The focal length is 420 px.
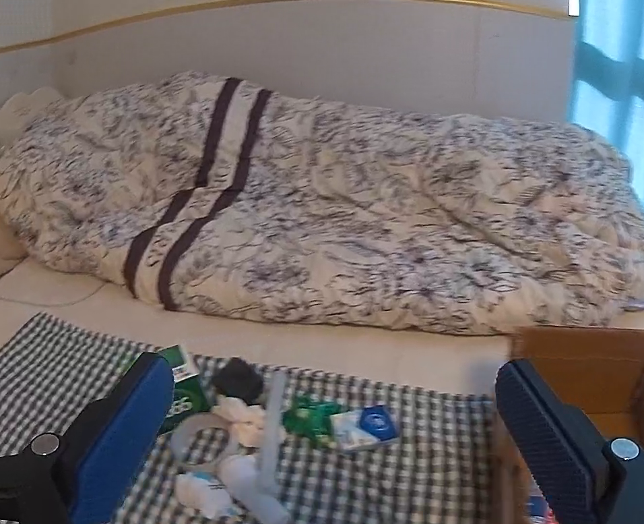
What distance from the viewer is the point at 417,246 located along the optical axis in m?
0.743

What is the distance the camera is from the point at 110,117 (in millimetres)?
960

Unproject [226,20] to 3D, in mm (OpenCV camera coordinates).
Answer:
(-334, -820, 1229)

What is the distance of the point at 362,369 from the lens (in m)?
0.605

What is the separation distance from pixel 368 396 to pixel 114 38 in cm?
159.5

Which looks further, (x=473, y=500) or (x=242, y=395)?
(x=242, y=395)

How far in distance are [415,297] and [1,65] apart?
1.743 meters

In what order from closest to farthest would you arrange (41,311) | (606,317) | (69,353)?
(606,317) → (69,353) → (41,311)

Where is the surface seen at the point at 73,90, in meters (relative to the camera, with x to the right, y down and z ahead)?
(-1.096, -0.732, 1.473)

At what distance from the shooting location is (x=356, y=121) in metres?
1.004

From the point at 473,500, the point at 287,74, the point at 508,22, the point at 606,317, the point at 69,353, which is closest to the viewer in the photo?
the point at 473,500

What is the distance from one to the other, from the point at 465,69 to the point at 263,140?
2.224 feet

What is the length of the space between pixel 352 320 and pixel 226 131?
1.948 feet

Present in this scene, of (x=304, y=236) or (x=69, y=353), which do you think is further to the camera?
(x=304, y=236)

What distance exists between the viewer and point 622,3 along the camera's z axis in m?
0.929

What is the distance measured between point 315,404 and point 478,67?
1.124 m

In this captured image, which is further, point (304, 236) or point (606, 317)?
point (304, 236)

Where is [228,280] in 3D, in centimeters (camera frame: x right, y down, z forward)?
(-16.3, 3.4, 71.6)

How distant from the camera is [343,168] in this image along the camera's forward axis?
930 millimetres

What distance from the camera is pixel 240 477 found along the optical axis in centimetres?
40.6

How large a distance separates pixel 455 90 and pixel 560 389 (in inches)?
40.67

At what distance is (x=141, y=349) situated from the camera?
638 millimetres

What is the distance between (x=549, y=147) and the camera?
0.782 m
